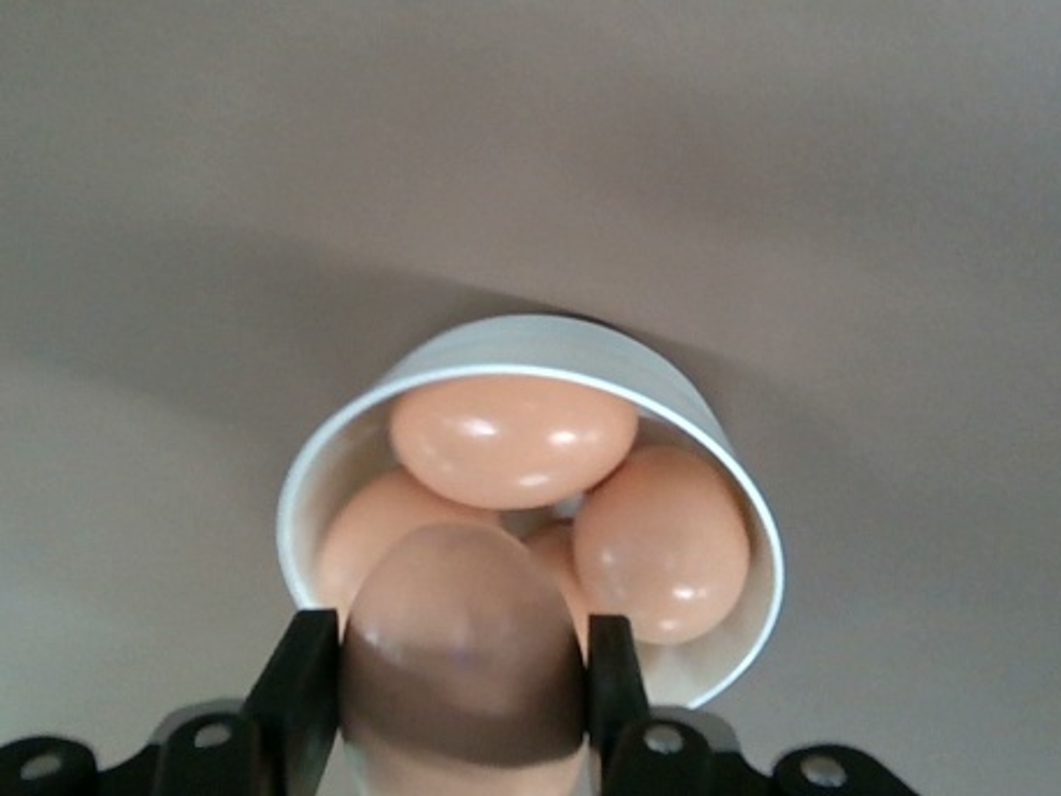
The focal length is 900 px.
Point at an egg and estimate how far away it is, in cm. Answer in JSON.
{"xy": [507, 442], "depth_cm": 20.1}
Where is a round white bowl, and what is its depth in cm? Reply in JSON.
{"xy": [347, 453], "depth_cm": 22.2}
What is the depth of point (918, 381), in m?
0.226
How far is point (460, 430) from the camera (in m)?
0.202
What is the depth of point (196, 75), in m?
0.211
